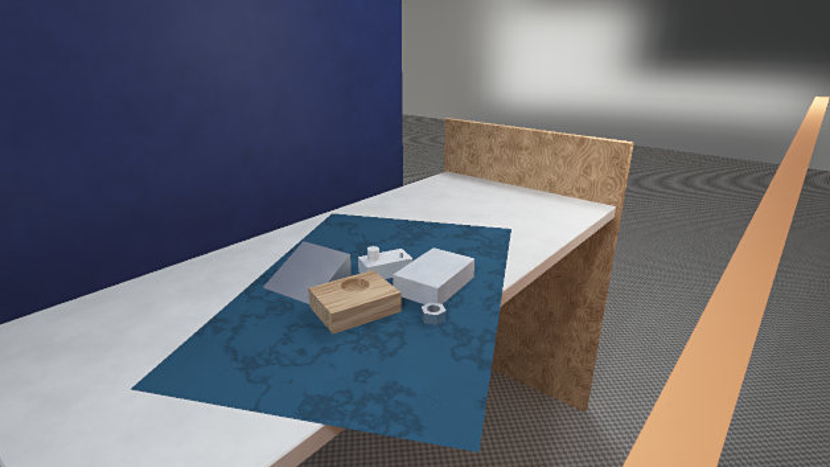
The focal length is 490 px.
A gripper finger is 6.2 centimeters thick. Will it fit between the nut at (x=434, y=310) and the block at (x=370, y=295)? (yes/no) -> no
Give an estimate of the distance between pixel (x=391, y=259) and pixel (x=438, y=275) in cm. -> 10.5 centimeters
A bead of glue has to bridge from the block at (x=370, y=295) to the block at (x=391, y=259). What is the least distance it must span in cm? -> 2.1 centimeters
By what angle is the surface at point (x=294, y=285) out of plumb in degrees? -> 65 deg
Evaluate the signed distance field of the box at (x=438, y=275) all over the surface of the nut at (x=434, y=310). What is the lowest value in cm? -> 1.2 centimeters
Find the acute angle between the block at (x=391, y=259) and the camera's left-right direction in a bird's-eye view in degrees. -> 26 deg
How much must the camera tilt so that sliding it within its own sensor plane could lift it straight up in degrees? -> 22 deg
